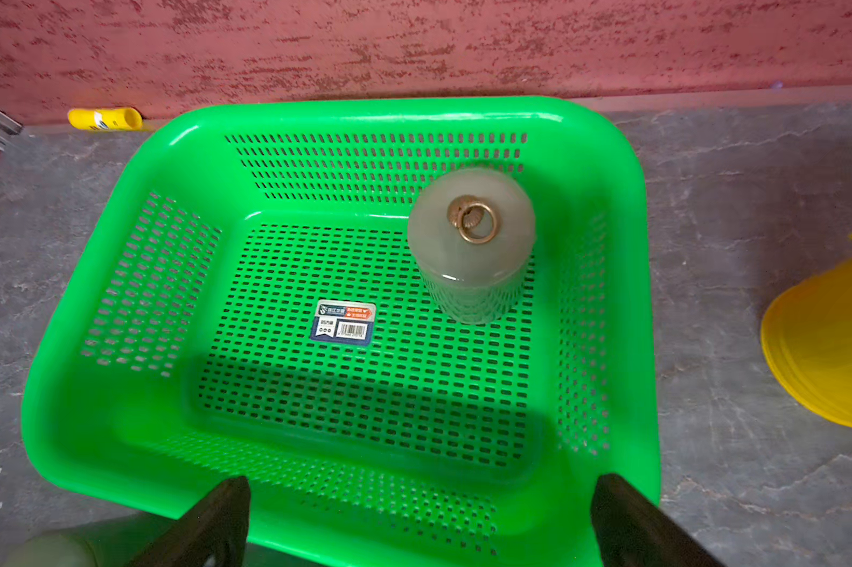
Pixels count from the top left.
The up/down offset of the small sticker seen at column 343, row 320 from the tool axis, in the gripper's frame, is 72 millimetres down.
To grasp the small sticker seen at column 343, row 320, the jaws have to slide left.
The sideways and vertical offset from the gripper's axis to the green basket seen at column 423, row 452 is 5 millimetres right and 131 millimetres down.
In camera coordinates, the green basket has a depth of 268 millimetres.
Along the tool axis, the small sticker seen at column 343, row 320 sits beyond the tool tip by 207 millimetres.
